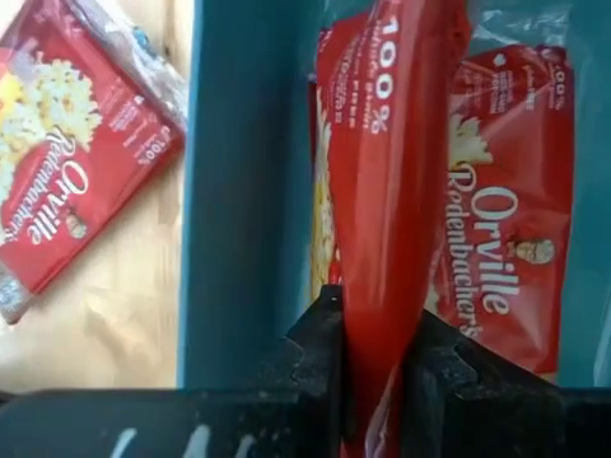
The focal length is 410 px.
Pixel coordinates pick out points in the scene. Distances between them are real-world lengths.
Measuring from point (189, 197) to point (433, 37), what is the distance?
0.286 feet

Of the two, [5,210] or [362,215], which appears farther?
[5,210]

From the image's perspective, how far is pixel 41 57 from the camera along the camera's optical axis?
204mm

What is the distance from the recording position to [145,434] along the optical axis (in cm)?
3.5

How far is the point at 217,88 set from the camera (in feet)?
0.43

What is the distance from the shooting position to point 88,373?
250mm

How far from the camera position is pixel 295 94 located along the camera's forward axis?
0.591 feet

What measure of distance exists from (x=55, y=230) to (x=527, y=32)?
24.3 centimetres

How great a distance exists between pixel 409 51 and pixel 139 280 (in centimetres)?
20.6

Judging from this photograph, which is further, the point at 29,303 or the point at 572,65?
the point at 29,303

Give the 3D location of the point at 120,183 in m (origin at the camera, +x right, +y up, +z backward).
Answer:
(-0.091, 0.022, -0.206)

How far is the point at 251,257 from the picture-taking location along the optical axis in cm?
16.9

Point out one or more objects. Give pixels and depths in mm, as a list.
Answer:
- packet (387, 191): 68 mm

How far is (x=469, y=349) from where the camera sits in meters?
0.07

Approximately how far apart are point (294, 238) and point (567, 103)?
4.90 inches

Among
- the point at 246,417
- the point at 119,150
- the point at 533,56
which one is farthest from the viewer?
the point at 119,150

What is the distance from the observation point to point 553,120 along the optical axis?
15.3 centimetres

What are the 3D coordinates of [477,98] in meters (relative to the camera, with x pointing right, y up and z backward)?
(0.066, 0.050, -0.155)
